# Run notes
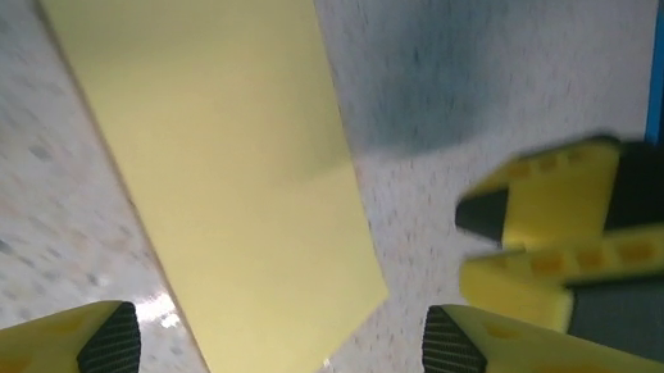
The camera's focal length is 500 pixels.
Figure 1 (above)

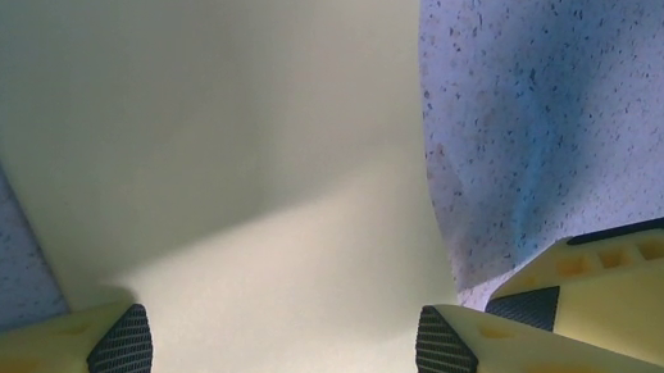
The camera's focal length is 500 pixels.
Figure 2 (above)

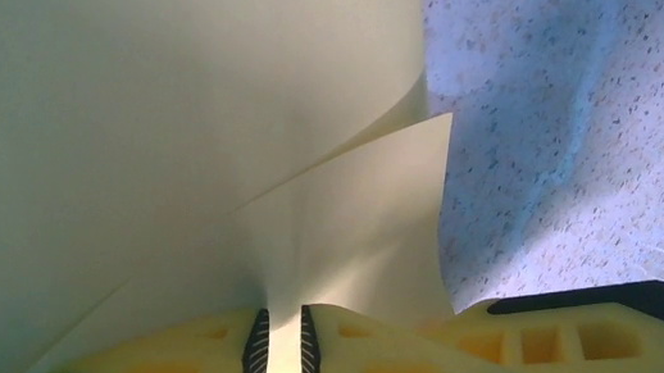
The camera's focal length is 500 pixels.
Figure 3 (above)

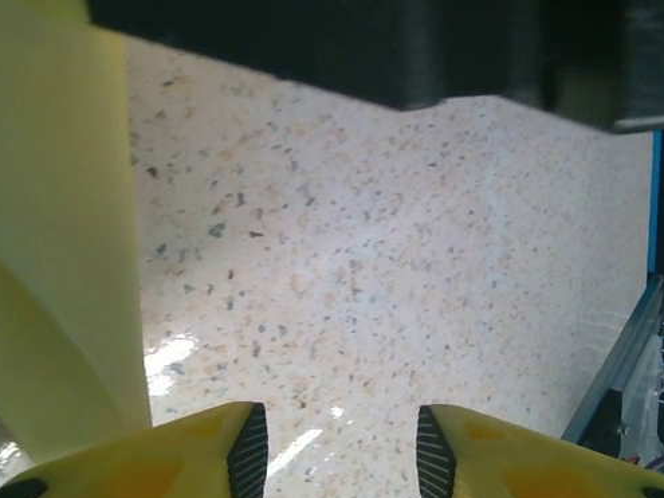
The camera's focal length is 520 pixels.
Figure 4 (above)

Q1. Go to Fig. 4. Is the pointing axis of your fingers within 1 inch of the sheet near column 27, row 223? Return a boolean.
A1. false

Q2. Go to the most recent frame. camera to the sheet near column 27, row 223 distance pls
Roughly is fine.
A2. Looks like 4 inches.

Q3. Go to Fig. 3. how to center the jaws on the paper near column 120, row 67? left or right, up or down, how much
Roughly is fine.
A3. Shift 1 inch to the left and 2 inches up.

